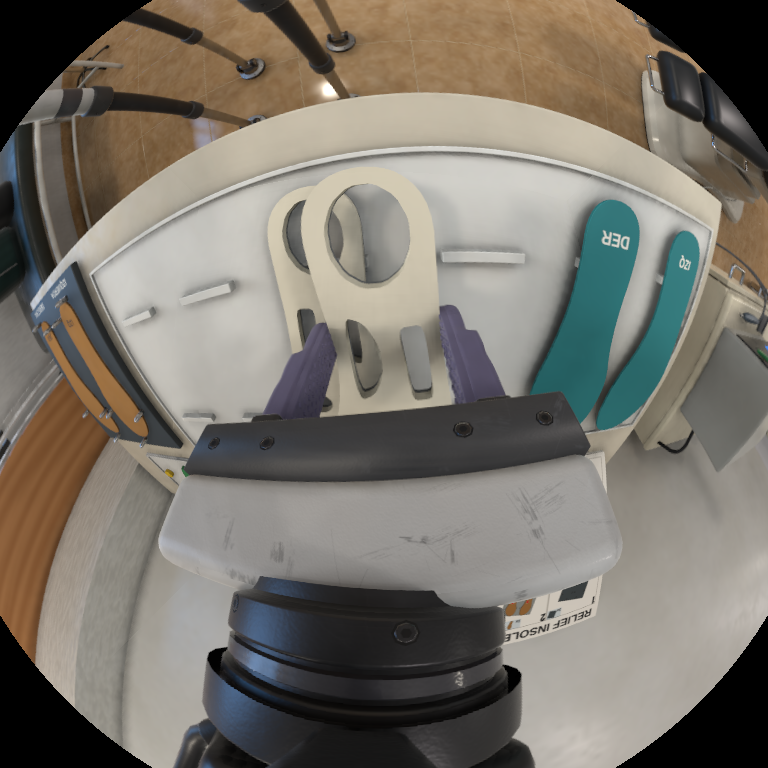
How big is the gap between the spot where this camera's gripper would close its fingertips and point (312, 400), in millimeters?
62

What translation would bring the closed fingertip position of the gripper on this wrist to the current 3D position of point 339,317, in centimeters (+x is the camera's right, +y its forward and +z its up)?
(-2.4, -1.1, 0.4)

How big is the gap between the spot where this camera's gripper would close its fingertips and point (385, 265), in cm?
5.8

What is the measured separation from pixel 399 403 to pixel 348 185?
0.132 meters

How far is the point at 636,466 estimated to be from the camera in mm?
490

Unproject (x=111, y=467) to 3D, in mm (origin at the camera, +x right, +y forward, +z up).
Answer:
(-769, 456, -236)

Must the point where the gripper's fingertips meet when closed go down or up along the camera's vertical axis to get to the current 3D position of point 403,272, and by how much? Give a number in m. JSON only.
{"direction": "up", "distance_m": 0.022}

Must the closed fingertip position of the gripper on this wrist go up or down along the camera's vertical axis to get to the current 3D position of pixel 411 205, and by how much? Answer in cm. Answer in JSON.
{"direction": "up", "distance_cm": 4.6}

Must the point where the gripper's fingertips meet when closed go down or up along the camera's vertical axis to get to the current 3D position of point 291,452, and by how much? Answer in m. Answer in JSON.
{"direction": "down", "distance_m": 0.048}

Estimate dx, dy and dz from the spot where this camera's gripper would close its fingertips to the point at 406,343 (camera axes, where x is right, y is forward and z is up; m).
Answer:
(0.018, 0.070, 0.002)

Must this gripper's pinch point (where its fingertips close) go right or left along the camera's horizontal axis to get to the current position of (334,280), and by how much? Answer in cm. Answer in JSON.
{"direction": "left", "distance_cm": 2.5}

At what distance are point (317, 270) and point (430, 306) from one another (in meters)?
0.059

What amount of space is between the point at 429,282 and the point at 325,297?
2.07 inches

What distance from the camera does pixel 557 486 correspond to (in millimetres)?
43

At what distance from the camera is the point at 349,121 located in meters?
0.112

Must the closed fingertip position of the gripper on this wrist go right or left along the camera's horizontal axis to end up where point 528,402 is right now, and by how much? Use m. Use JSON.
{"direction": "right", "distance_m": 0.036}

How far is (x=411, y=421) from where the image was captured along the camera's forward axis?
0.065 metres

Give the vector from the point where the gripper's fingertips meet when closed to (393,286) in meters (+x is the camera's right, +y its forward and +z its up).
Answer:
(0.004, -0.024, 0.016)

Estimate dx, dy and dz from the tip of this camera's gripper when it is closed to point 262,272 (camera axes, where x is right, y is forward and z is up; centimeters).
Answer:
(-9.3, 3.0, 5.4)

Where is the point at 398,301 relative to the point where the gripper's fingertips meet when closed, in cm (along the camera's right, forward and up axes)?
(0.6, -1.8, 1.0)
